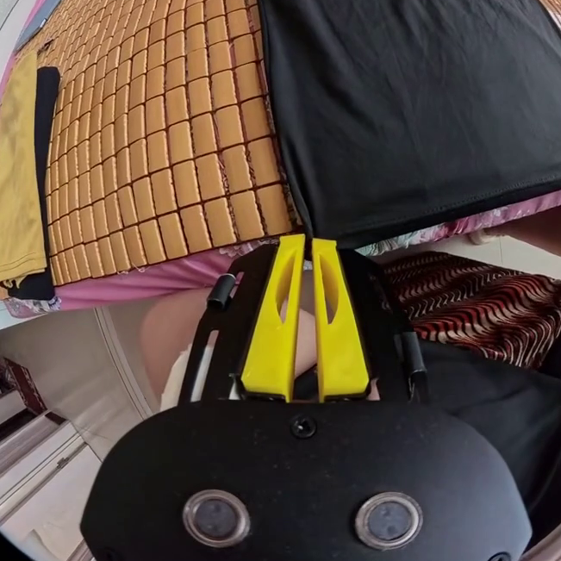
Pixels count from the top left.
1. What is the depth value of pixel (208, 241)? In centimeters, please. Reply in plain English.
About 20.6 cm.
2. Checking: how far is pixel (263, 91) from my camera right now? In centimeters, please. Reply in plain English.
Pixel (263, 91) sits about 17.0 cm away.
3. Pixel (329, 233) to pixel (208, 241), how far? In centimeters, please. Reply in plain English.
Close to 10.3 cm.
4. Camera distance of pixel (329, 233)? In centimeters, please. Reply in plain English.
Somewhere near 18.3 cm.
5. How far away from the viewer does pixel (196, 363) sit? In centimeters, please. Reply in plain English.
The camera is 7.2 cm from pixel (196, 363).
